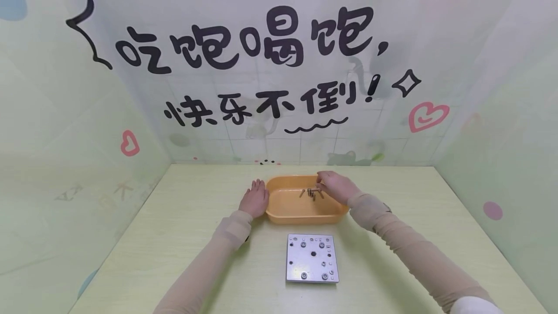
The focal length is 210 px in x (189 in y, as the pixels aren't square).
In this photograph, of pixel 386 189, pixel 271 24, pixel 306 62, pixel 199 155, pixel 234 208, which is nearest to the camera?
pixel 271 24

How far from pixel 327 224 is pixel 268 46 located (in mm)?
538

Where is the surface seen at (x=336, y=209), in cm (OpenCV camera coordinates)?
(14.8, 18.0, 62.4)

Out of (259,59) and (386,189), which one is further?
(386,189)

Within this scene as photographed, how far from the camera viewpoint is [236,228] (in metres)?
0.46

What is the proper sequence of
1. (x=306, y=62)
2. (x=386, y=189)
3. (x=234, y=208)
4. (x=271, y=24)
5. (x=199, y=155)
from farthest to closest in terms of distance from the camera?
(x=199, y=155)
(x=386, y=189)
(x=234, y=208)
(x=306, y=62)
(x=271, y=24)

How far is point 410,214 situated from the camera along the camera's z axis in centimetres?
60.9

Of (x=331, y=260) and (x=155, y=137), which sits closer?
(x=331, y=260)

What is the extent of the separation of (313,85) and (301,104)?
0.07 m

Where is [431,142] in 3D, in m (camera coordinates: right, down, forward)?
(0.491, -0.050, 0.706)

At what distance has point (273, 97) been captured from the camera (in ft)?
1.94

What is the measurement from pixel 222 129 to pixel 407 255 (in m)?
0.59

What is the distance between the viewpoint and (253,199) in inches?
21.76

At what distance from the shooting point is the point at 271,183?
26.74 inches

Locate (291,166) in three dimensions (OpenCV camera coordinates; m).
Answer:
(0.019, 0.047, 0.793)

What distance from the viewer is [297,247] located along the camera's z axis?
1.676ft

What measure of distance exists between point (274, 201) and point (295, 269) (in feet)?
0.74

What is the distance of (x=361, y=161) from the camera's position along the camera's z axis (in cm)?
78.0

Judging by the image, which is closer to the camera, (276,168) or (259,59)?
(259,59)

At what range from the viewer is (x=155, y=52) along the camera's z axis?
502 mm

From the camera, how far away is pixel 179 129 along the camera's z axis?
2.236 ft

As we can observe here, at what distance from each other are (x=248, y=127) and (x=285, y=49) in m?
0.28

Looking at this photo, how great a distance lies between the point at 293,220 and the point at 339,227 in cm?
13.0
